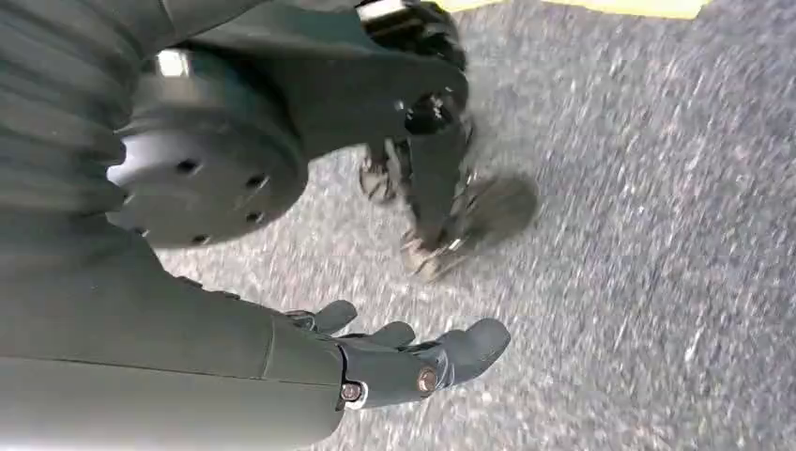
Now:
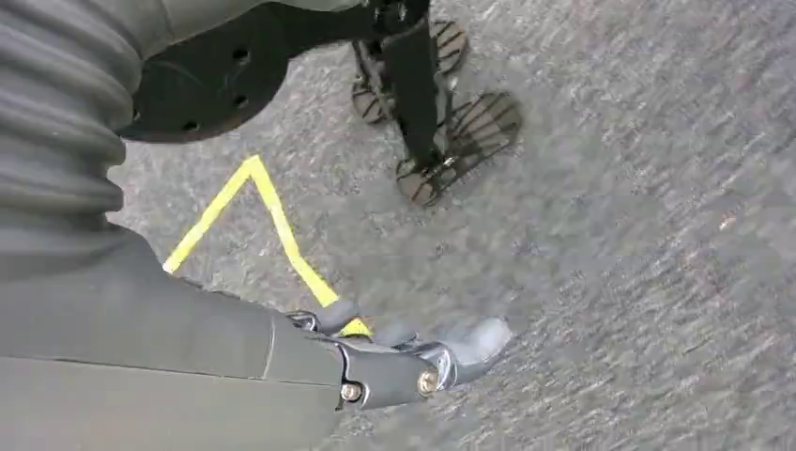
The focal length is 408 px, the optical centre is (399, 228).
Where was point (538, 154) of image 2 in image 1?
[547, 239]
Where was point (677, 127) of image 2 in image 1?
[686, 225]
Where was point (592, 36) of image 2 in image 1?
[602, 131]
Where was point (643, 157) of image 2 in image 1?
[653, 251]
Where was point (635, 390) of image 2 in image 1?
out of view
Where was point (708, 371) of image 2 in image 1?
out of view
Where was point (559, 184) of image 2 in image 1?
[569, 271]
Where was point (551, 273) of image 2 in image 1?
[558, 362]
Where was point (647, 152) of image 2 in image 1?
[657, 247]
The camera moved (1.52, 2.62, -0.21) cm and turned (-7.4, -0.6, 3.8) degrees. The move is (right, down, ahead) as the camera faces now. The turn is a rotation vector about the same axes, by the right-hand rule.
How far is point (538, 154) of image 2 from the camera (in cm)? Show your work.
In image 1: (547, 239)
Lens distortion: small
Corrected for the turn = (547, 239) rotated by (7.4, 0.6, -3.8) degrees = (551, 176)
Shift in y = 176 - 154 = 22 px
Pixels from centre = 176 - 228 = -52 px
Depth = (focal length × move down - pixels from centre × move ahead) / shift = (408 × 2.62 - (-52) × (-0.21)) / 22 = (1068.96 - 10.92) / 22 = 1058.04 / 22 = 48.1 cm
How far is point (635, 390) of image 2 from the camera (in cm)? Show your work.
In image 1: out of view, so can't triangulate
Estimated depth ≈ 41.9 cm
